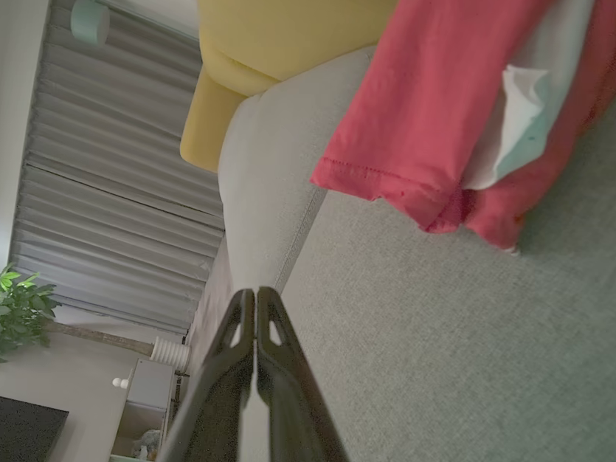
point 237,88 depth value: 217.6 cm
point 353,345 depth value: 23.9 cm
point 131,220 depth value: 351.3 cm
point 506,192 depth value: 14.8 cm
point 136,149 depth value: 335.9 cm
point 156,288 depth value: 376.7 cm
